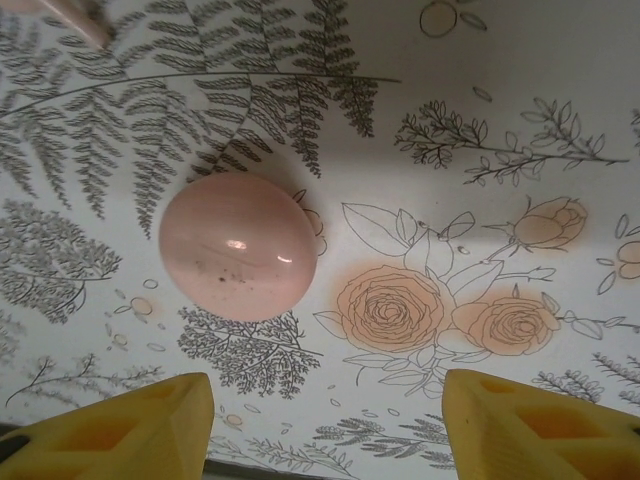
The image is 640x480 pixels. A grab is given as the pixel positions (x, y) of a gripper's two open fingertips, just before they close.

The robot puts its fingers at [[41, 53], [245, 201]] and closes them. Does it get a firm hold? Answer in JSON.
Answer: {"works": false, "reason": "finger_hits_object"}

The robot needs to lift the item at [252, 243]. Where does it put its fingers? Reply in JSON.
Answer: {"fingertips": [[149, 173], [335, 298]]}

